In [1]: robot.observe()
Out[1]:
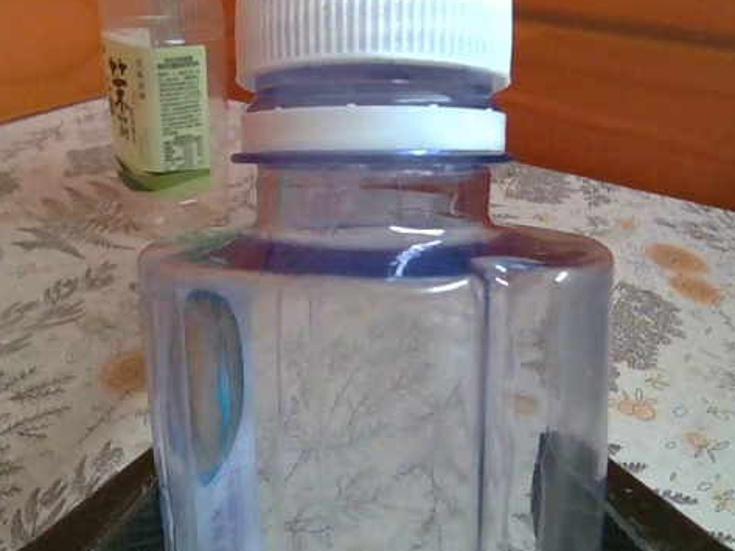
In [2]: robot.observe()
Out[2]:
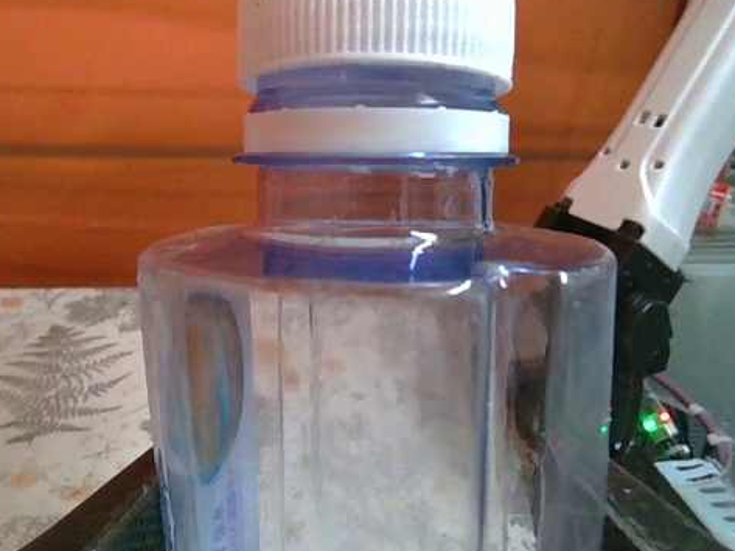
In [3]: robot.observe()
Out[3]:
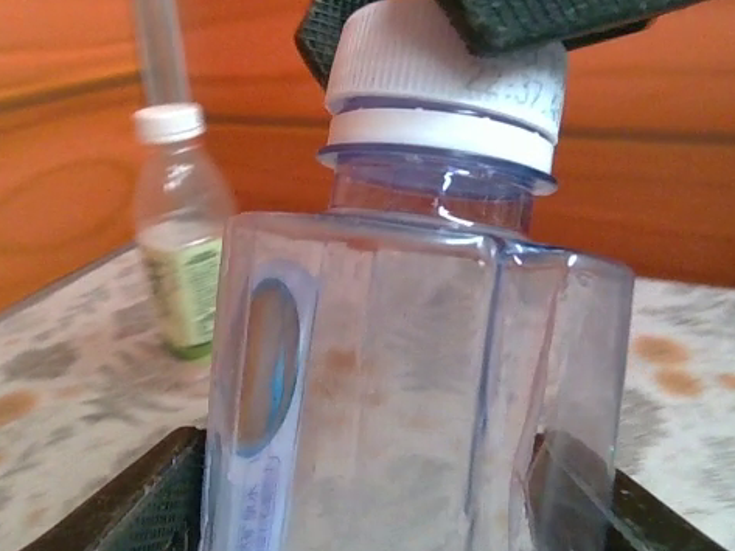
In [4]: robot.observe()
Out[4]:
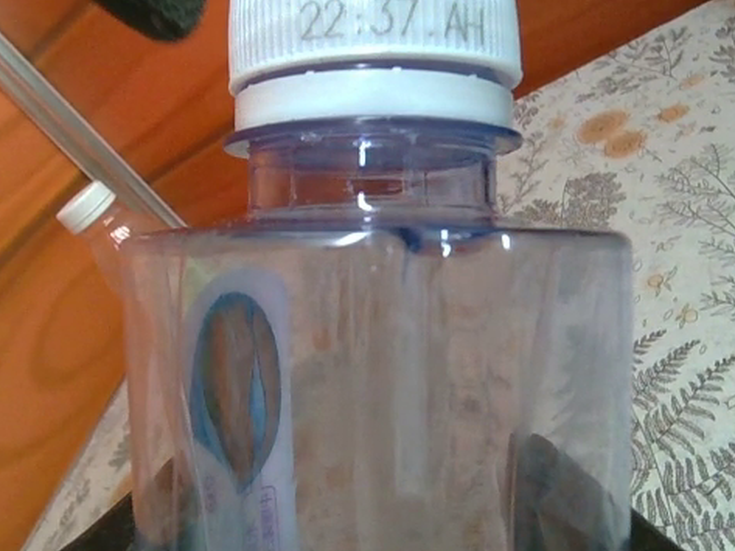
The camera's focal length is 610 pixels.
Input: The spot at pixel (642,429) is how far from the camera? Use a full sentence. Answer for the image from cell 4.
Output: Relative to the camera, the spot at pixel (642,429) sits at a depth of 27.3 centimeters.
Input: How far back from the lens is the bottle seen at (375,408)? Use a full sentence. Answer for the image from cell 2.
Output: The photo places the bottle seen at (375,408) at a depth of 6.3 centimeters.
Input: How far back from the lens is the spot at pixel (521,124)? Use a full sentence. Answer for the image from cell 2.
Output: The spot at pixel (521,124) lies at roughly 64.3 centimeters from the camera.
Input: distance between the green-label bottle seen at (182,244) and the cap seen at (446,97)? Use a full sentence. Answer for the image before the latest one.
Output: Measured in 3D, the distance from the green-label bottle seen at (182,244) to the cap seen at (446,97) is 34.6 centimeters.
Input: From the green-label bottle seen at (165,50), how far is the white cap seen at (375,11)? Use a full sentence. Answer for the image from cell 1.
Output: In the real scene, the green-label bottle seen at (165,50) and the white cap seen at (375,11) are separated by 30.2 centimeters, point to point.
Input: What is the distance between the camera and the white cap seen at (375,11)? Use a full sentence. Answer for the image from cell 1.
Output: The distance from the camera to the white cap seen at (375,11) comes out to 5.4 centimeters.
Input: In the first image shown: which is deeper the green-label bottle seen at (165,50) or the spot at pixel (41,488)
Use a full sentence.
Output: Given the green-label bottle seen at (165,50) and the spot at pixel (41,488), the farther one from the lens is the green-label bottle seen at (165,50).
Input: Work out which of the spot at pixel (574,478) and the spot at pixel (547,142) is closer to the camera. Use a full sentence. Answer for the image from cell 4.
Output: Comparing the spot at pixel (574,478) with the spot at pixel (547,142), the nearer to the camera is the spot at pixel (574,478).
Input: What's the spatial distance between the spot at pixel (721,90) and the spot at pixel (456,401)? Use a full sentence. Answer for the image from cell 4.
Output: In the real scene, the spot at pixel (721,90) and the spot at pixel (456,401) are separated by 44.0 centimeters, point to point.
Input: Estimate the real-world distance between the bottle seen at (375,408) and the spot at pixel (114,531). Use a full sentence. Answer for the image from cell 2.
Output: The spot at pixel (114,531) lies at a distance from the bottle seen at (375,408) of about 3.0 centimeters.
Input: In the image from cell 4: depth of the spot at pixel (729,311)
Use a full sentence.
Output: Relative to the camera, the spot at pixel (729,311) sits at a depth of 28.8 centimeters.
